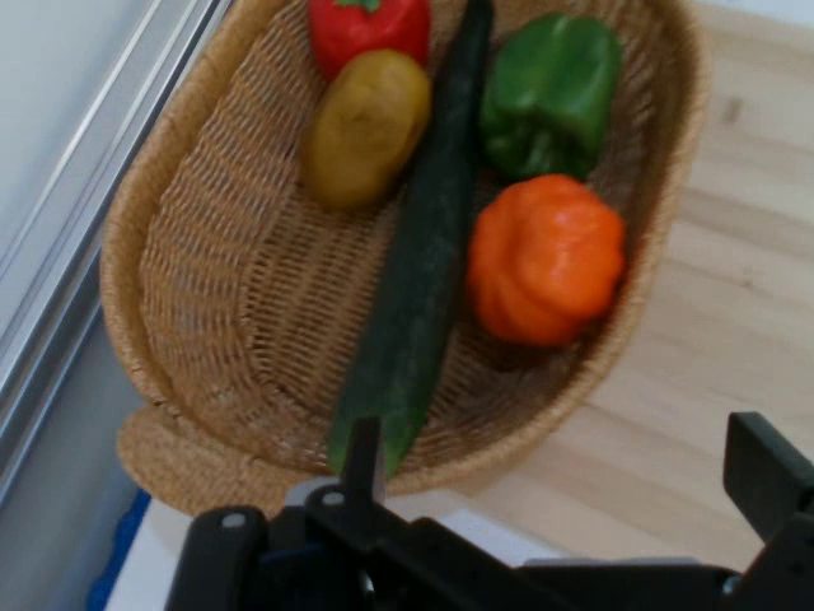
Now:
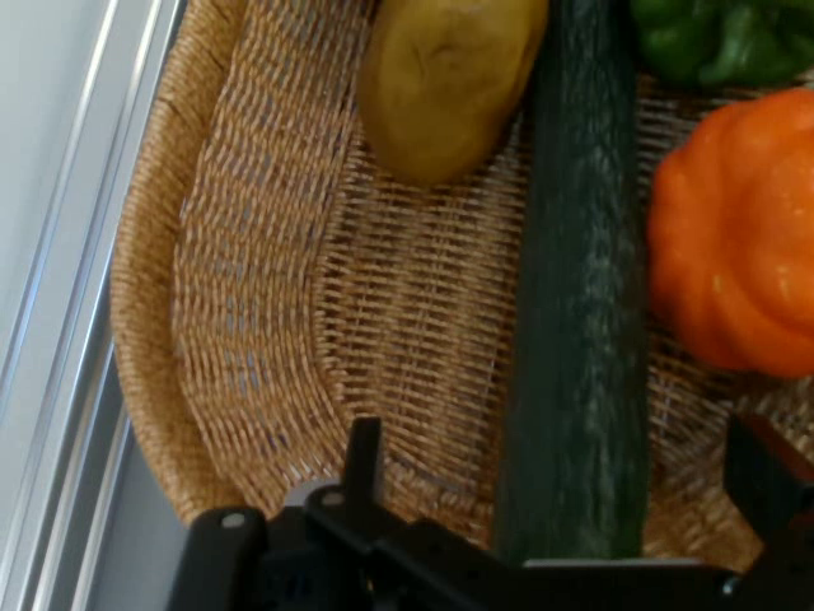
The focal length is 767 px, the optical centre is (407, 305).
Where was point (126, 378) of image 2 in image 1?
[106, 284]
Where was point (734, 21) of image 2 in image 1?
[539, 140]
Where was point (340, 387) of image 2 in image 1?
[250, 338]
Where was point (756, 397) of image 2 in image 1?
[524, 370]
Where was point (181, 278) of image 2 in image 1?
[152, 236]
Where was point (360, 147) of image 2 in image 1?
[295, 182]
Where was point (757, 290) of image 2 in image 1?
[519, 280]
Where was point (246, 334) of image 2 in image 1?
[188, 291]
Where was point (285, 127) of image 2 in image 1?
[243, 159]
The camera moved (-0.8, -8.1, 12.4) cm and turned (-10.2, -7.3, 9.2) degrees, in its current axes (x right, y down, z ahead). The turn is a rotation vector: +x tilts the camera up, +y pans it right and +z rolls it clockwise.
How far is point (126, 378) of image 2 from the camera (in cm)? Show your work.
Same point in image 1: (106, 284)
Lens distortion: small
Without the rotation = (106, 284) rotated by (10.2, 7.3, -9.2) degrees = (200, 189)
Disparity in y = 189 - 378 = -189 px
Pixels from centre = 189 - 305 = -116 px
Depth = (focal length * move down - pixels from centre * move ahead) / disparity = (767 * (-8.1) - (-116) * 12.4) / (-189) = (-6212.7 - (-1438.4)) / (-189) = -4774.3 / (-189) = 25.3 cm
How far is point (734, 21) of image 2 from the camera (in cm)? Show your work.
Same point in image 1: (539, 140)
Lens distortion: small
Without the rotation = (539, 140) rotated by (10.2, 7.3, -9.2) degrees = (611, -47)
Disparity in x = 611 - 734 = -123 px
Pixels from centre = 611 - 407 = 204 px
Depth = (focal length * move right - pixels from centre * move ahead) / disparity = (767 * (-0.8) - 204 * 12.4) / (-123) = (-613.6 - 2529.6) / (-123) = -3143.2 / (-123) = 25.6 cm
